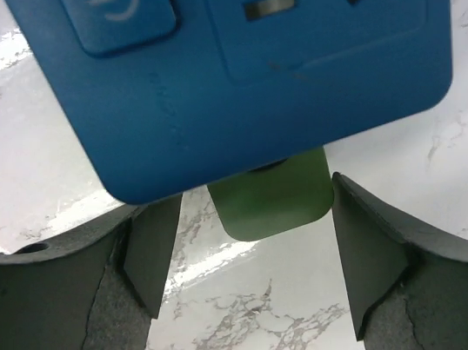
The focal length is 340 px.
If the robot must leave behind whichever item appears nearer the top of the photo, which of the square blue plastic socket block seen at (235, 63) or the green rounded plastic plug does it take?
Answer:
The green rounded plastic plug
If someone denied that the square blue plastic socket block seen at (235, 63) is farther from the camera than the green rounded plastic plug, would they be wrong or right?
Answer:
Right
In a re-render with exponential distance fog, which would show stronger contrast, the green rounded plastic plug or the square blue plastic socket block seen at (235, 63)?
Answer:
The square blue plastic socket block
